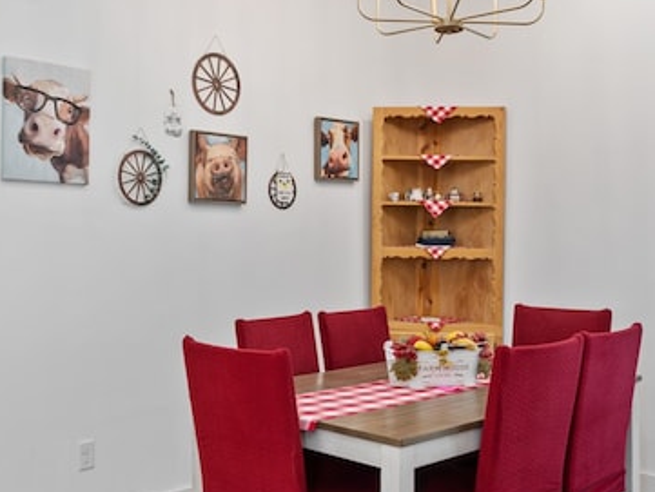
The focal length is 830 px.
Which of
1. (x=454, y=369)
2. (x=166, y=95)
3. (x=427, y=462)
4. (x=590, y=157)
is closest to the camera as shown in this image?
(x=427, y=462)

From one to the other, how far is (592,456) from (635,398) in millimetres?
535

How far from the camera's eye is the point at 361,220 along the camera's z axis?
4512 mm

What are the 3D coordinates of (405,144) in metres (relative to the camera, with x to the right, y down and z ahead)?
(0.42, -0.56, 4.70)

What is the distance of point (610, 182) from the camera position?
4190mm

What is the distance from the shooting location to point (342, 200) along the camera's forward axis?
4409 mm

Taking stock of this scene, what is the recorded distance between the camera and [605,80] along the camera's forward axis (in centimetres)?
421

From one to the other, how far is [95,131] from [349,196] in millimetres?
1578

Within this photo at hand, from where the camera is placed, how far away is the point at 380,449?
2144 millimetres

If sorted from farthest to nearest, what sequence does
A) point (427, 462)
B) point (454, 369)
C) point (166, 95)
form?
point (166, 95)
point (454, 369)
point (427, 462)

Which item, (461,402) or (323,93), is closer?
(461,402)

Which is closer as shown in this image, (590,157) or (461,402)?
(461,402)

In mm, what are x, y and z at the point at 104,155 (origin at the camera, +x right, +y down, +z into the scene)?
(-902, -368, 3313)

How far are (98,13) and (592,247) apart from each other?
8.48 feet

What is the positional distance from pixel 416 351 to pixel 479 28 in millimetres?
2501

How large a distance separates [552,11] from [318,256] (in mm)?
1710

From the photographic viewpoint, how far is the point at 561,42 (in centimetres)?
436

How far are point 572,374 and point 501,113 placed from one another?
229cm

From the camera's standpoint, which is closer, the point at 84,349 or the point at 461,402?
the point at 461,402

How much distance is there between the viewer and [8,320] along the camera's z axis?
2.98 m

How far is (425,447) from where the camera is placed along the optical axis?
2.19 m

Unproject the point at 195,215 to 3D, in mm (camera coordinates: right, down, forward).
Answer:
(-588, -137, 3668)

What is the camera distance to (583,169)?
4.28 metres
